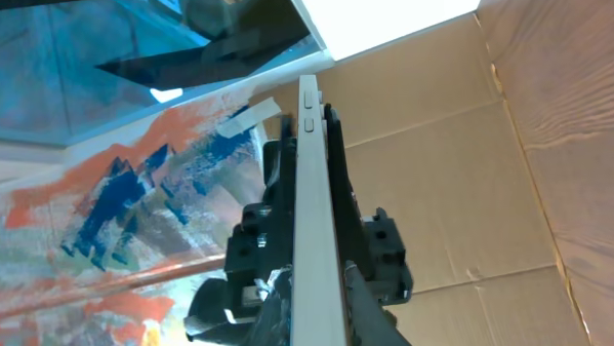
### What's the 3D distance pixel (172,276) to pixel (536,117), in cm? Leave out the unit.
95.7

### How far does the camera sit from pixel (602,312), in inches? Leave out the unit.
23.4

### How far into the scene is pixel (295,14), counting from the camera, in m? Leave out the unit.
0.698

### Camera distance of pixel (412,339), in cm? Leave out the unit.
78.4

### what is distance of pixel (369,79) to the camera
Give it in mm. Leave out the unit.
823

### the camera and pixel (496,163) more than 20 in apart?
Yes.

